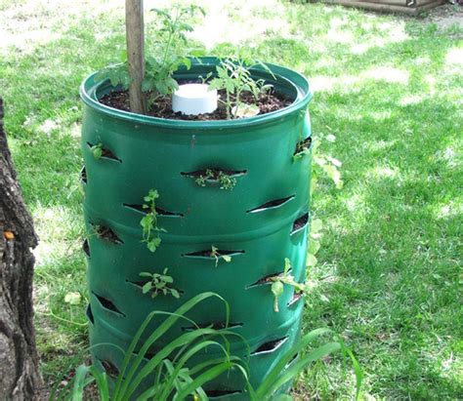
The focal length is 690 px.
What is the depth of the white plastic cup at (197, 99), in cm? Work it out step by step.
Opposite edges: (171, 99), (218, 99)
Real size ≈ 13.7 cm
Size in pixels = 218 - 171 = 47 px
Depth = focal length · real size / size in pixels = 690 · 13.7 / 47 = 201.1 cm
